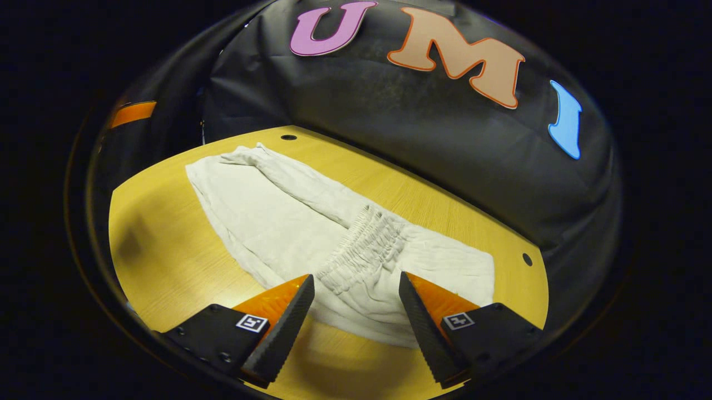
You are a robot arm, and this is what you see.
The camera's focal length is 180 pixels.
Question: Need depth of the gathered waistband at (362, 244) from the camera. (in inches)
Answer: I'd estimate 7.3in.

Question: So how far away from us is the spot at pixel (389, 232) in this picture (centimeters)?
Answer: 21.5cm or so.

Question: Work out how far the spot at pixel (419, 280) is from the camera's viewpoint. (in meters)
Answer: I'd estimate 0.124m.

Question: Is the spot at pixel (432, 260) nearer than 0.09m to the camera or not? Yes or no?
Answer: no

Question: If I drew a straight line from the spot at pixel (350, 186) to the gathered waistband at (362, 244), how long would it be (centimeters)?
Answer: I'd say 22.4cm.

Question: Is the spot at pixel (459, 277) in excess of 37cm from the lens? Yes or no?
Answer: no

